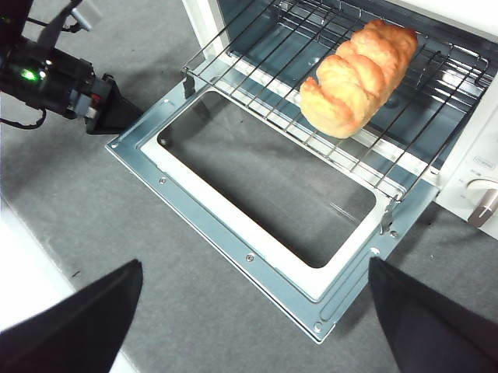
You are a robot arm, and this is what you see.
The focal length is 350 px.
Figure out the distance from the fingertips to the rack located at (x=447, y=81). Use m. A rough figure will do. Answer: ~0.33 m
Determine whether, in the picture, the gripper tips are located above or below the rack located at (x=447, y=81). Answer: below
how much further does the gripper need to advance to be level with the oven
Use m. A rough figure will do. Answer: ~0.23 m
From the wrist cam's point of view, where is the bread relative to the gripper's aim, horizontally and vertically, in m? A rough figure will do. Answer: right: 0.08 m, up: 0.05 m
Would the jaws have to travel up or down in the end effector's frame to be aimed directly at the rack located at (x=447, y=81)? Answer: up
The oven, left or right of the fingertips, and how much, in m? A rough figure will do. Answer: right: 0.04 m
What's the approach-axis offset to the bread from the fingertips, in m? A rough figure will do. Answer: ~0.17 m
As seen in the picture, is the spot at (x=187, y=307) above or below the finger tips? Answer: below
